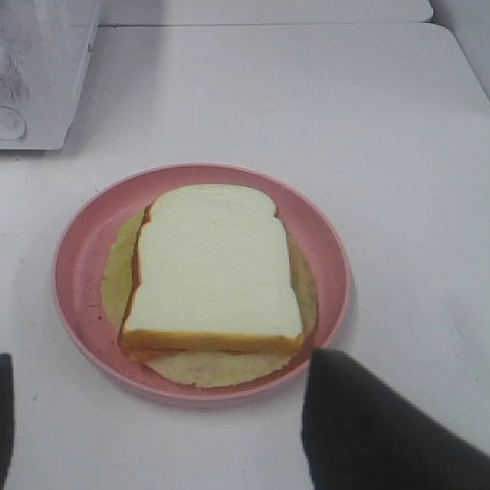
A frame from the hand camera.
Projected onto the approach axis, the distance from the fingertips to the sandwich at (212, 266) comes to 26 centimetres.
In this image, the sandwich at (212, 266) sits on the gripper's right.
